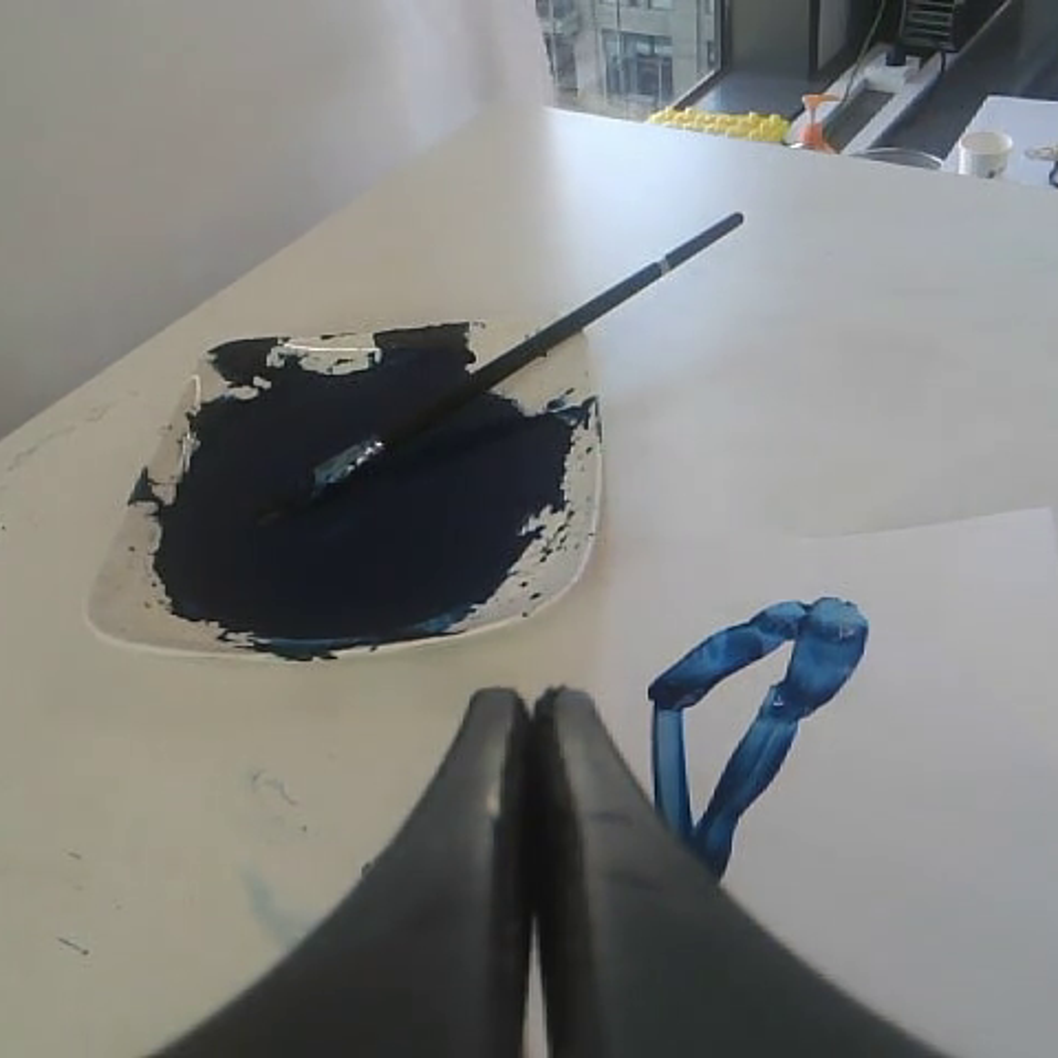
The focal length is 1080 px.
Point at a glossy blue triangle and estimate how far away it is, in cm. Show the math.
Location: (759, 715)
Endpoints: (670, 666), (791, 743)
Size in pixels = sqrt((791 - 670)**2 + (743 - 666)**2) = 143 px
Real size ~ 5.7 cm
Depth = focal length * real size / size in pixels = 1080 * 5.7 / 143 = 43.0 cm
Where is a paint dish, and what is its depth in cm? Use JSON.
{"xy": [133, 607], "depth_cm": 48.3}
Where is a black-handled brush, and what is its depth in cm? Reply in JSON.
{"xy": [519, 355], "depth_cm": 60.2}
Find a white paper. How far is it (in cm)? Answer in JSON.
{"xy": [937, 838], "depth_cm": 37.1}
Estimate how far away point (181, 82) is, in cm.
71.4
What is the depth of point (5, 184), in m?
0.64
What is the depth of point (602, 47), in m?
2.98
